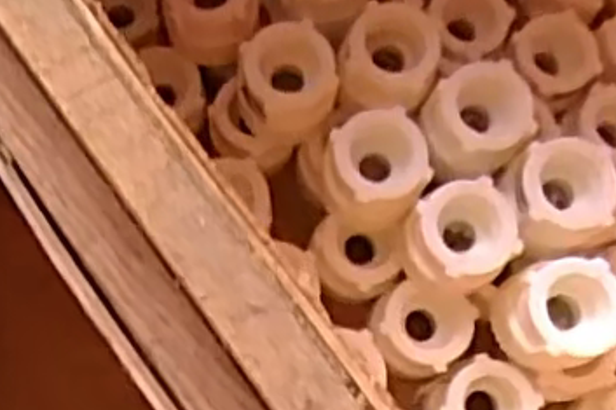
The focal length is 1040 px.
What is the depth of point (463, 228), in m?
0.382
